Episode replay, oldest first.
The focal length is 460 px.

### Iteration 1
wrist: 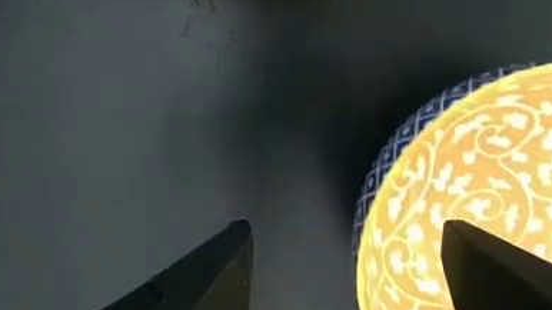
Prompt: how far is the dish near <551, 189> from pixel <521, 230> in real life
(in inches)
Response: roughly 0.8 inches

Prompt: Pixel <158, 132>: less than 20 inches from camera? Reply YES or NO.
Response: YES

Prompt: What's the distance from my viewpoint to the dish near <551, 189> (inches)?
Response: roughly 6.8 inches


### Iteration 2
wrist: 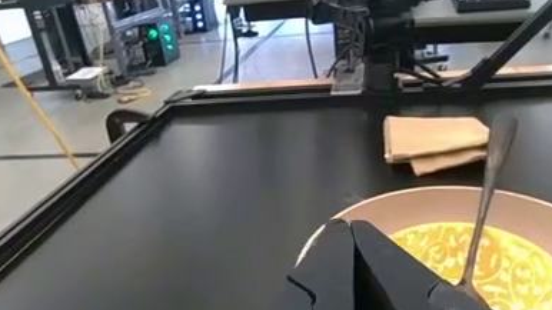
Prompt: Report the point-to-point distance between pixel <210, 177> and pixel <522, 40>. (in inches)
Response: roughly 19.7 inches

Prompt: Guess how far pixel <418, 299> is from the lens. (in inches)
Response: roughly 2.6 inches

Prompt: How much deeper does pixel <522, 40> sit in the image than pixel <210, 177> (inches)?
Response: roughly 3.8 inches

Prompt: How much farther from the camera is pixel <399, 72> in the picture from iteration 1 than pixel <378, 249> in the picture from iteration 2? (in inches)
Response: 3.6 inches

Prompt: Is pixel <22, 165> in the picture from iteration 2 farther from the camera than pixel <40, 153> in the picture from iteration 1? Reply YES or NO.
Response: YES

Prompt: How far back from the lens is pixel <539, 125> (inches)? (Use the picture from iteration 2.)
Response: roughly 22.6 inches

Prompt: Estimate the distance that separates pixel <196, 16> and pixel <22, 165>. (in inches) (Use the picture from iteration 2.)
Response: roughly 119.8 inches

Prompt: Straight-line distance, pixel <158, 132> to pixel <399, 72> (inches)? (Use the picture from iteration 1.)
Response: roughly 3.8 inches

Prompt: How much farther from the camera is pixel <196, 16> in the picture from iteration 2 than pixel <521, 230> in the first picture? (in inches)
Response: 207.6 inches

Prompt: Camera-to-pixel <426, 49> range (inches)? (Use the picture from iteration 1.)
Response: roughly 6.9 inches

